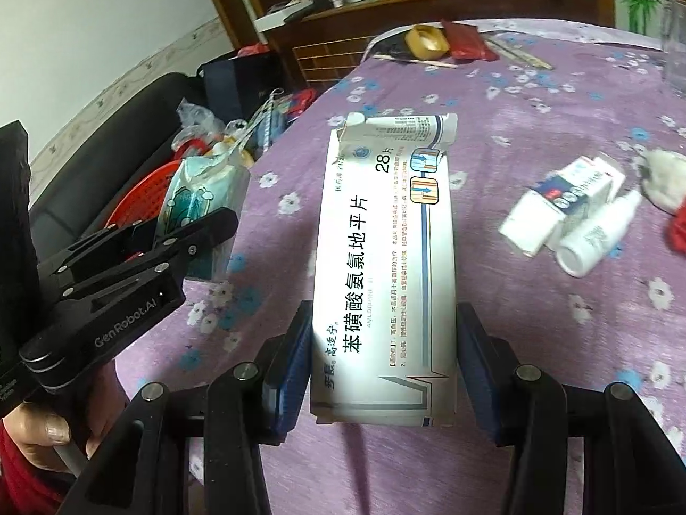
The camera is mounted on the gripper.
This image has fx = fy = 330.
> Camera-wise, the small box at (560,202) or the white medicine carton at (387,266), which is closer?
Between the small box at (560,202) and the white medicine carton at (387,266), the one more in the foreground is the white medicine carton.
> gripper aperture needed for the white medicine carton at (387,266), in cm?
A grasp on the white medicine carton at (387,266) requires a jaw opening of about 5.0 centimetres.
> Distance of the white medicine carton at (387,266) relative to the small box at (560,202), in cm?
Going straight from the small box at (560,202) to the white medicine carton at (387,266) covers 15.9 centimetres.
